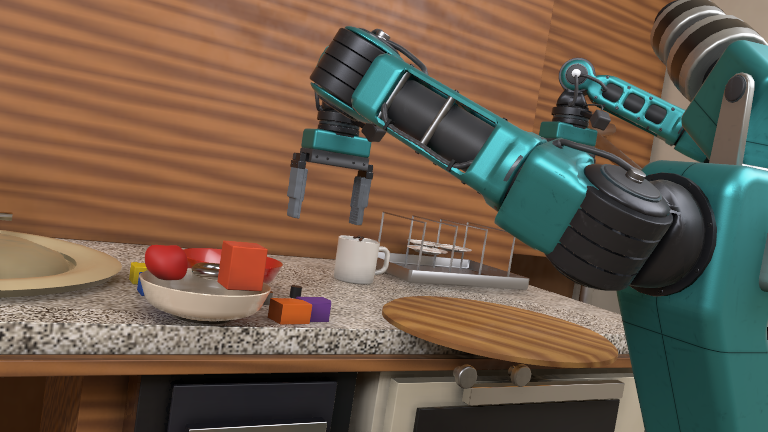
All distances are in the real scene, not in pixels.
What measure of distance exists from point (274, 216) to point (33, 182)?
0.53m

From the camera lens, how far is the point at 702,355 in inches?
24.08

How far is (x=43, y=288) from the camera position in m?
0.91

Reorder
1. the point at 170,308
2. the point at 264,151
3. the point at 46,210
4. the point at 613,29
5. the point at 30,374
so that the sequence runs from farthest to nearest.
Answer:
the point at 613,29 > the point at 264,151 > the point at 46,210 > the point at 170,308 > the point at 30,374

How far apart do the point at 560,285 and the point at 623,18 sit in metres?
0.99

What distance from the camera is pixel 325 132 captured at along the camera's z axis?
3.234 ft

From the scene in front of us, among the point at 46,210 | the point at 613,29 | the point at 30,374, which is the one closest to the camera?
the point at 30,374

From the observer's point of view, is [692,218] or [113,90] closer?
[692,218]

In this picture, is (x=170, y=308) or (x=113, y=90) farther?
(x=113, y=90)

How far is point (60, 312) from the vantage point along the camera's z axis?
2.816 ft

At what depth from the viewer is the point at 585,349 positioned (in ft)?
3.42

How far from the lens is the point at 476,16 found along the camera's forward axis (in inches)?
72.66

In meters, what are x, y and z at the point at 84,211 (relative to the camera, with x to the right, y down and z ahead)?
(-0.636, -0.010, 1.429)

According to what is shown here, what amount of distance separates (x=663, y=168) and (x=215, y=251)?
84.8 cm

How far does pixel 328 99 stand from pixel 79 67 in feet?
2.99

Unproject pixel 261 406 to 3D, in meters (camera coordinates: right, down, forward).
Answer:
(-0.173, 0.269, 0.949)

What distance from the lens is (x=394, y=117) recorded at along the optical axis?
681 mm

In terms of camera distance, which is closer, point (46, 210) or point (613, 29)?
point (46, 210)

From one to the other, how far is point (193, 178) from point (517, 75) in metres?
0.97

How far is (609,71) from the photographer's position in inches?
87.48

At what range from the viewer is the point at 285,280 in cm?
132.8

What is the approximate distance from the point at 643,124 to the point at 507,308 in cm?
42.2

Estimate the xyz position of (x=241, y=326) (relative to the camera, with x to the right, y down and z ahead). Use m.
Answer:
(-0.196, 0.152, 0.927)
